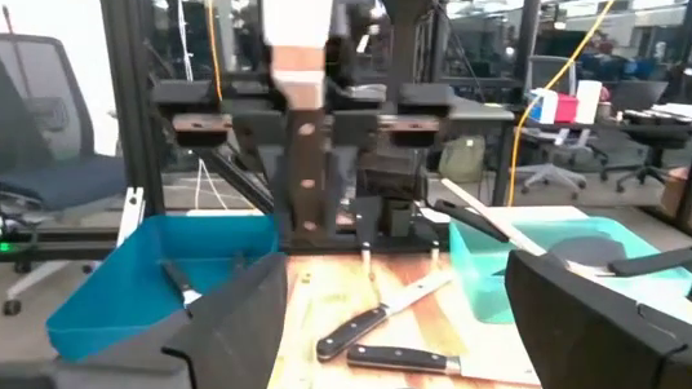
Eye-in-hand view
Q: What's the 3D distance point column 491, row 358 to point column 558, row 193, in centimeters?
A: 347.8 cm
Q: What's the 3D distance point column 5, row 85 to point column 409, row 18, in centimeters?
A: 232.8 cm
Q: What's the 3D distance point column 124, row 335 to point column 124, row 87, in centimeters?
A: 32.4 cm
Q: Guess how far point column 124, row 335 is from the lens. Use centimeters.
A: 37.2 cm
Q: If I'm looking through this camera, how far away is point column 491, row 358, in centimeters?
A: 42.9 cm
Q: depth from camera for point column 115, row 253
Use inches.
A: 19.7 in
